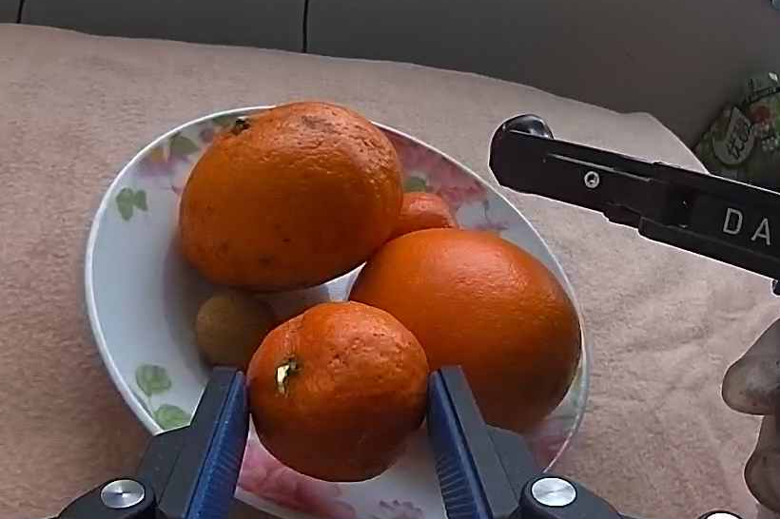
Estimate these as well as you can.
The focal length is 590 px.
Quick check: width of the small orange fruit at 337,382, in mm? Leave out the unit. 36
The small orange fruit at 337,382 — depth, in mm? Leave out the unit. 111
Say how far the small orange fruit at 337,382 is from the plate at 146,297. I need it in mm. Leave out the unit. 87
